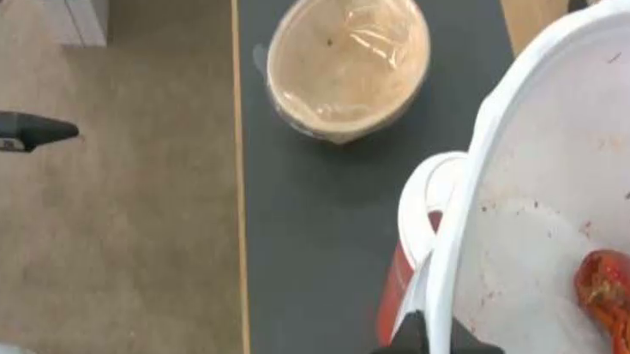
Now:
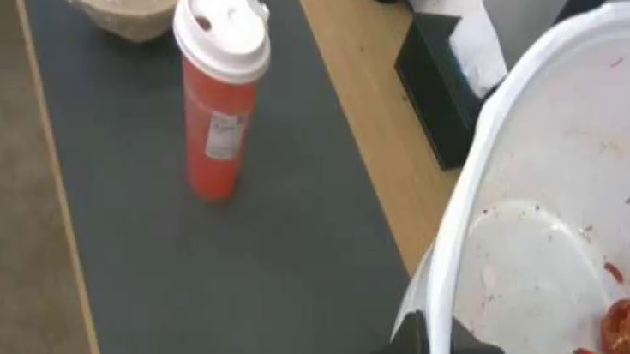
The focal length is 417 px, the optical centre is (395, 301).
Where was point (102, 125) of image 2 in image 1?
[294, 250]
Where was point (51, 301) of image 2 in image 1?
[226, 307]
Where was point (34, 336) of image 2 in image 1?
[210, 338]
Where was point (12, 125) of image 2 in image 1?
[219, 133]
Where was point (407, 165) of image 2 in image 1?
out of view
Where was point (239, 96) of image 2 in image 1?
hidden
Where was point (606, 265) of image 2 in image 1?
out of view
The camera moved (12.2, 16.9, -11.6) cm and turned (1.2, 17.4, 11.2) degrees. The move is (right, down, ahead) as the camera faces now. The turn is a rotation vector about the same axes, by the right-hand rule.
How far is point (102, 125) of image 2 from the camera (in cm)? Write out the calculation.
Match in image 1: (294, 250)
Lens distortion: small, but non-square pixels can throw off triangulation
Estimated depth ≈ 51.6 cm
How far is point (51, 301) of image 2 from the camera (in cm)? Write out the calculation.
Match in image 1: (226, 307)
Lens distortion: small
Corrected for the turn = (226, 307) rotated by (-1.2, -17.4, -11.2) degrees = (59, 371)
Shift in y = 371 - 301 = 70 px
Pixels from centre = 371 - 301 = 70 px
Depth = (focal length · move down - pixels from centre · move ahead) / shift = (417 · 16.9 - 70 · (-11.6)) / 70 = (7047.3 - (-812)) / 70 = 7859.3 / 70 = 112.3 cm
